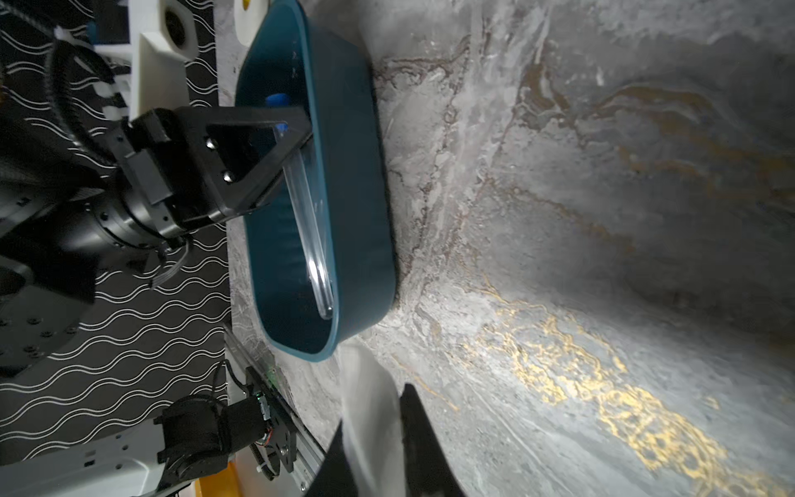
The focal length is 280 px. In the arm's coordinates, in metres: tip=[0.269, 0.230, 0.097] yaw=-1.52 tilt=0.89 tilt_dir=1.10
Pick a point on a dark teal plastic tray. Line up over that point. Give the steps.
Dark teal plastic tray: pixel (349, 177)
Where the gripper would land: (505, 332)
Error right in the picture ≈ -0.086 m
Error up in the picture ≈ 0.085 m
Picture right, in the arm's axes = (cos(yaw), sin(yaw)) = (cos(-1.52), sin(-1.52)) = (0.051, -0.999)
Picture up, in the arm's axes = (-sin(yaw), cos(yaw)) = (0.999, 0.051)
Move = error right × picture right + error up × picture up = -0.086 × (0.051, -0.999) + 0.085 × (0.999, 0.051) = (0.081, 0.090) m
Goal = tip + move = (0.269, 0.230) + (0.081, 0.090) = (0.350, 0.320) m
Length of the move = √(0.081² + 0.090²) = 0.121 m
Lined up before moving (within 0.02 m)? 0.121 ≥ 0.02, so no
